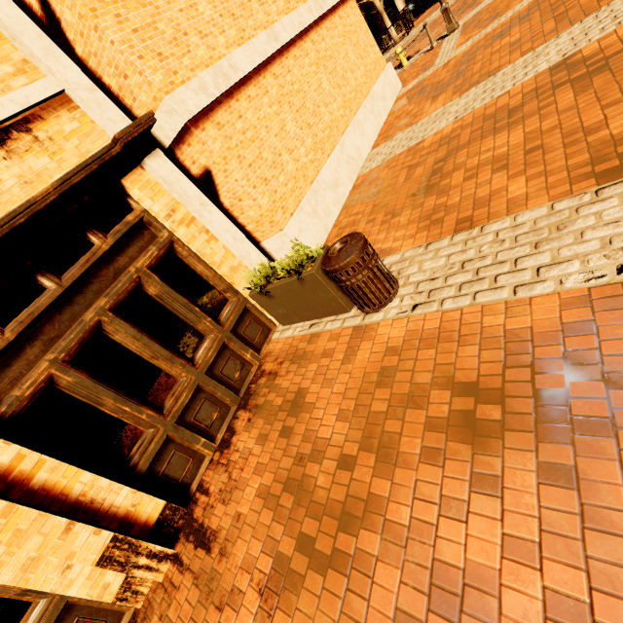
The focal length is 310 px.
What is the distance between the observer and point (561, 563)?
1.68 meters

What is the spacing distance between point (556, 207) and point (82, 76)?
5555mm

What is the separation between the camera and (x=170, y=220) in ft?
14.3

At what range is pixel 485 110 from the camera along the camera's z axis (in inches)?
225

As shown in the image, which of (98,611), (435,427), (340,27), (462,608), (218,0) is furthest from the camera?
(340,27)

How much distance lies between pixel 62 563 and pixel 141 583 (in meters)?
0.88

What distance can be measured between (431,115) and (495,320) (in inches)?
257

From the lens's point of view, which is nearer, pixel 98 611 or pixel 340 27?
pixel 98 611

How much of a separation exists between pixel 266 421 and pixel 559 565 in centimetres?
305

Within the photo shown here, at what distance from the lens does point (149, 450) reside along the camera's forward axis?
12.5 ft

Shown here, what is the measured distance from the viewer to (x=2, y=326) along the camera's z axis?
123 inches

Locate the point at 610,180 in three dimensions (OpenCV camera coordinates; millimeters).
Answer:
(2898, -1268, 3016)

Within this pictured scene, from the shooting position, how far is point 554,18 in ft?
21.0

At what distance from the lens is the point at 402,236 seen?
478 cm

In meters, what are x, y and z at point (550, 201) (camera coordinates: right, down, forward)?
(2.55, -1.17, 3.33)

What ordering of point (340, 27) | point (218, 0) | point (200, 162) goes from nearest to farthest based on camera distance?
point (200, 162) < point (218, 0) < point (340, 27)

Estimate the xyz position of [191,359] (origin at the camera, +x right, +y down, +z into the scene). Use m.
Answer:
(-1.73, 0.69, 4.49)

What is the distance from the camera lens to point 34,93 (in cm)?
342

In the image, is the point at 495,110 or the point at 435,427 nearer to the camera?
the point at 435,427

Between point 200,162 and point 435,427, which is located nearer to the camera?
point 435,427

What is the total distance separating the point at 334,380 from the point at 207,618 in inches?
96.7

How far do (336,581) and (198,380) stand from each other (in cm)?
293

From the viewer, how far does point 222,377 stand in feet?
15.5
